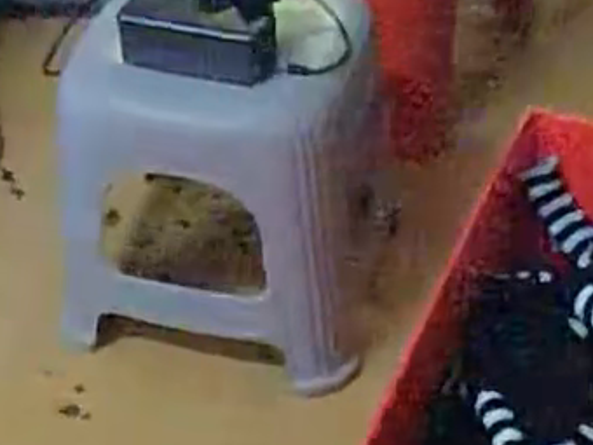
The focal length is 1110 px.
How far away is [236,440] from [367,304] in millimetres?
184

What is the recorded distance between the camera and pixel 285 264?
1.060 metres

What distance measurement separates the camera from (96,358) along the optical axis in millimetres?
1142

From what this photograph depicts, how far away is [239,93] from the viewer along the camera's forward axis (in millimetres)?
1003

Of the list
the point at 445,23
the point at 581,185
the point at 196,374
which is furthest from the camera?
the point at 445,23

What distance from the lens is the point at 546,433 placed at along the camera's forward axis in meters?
0.657

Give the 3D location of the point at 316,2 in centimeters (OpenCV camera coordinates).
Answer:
(1.9, -20.7, 103.8)

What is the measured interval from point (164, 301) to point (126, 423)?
13.0 centimetres

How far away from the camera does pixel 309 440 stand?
1.071 meters

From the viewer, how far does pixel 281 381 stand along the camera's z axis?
110.0 cm

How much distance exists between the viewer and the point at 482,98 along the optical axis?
5.338 ft

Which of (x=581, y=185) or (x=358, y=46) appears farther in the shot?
(x=358, y=46)

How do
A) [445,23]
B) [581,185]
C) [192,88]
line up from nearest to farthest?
[581,185], [192,88], [445,23]

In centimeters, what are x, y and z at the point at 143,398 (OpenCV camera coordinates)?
(-15.4, 17.7, 111.8)

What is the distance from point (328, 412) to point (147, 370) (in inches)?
7.51

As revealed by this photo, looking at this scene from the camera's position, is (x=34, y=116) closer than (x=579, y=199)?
No

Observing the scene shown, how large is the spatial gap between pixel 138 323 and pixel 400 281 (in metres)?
0.271

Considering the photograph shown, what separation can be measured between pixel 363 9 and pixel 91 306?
410 millimetres

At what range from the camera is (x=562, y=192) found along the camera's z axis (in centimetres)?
83.2

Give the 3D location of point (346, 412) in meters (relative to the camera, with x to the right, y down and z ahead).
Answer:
(0.047, 0.182, 1.069)

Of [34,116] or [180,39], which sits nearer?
[180,39]

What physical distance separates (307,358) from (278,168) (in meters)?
0.206

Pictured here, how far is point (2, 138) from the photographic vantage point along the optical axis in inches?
54.84
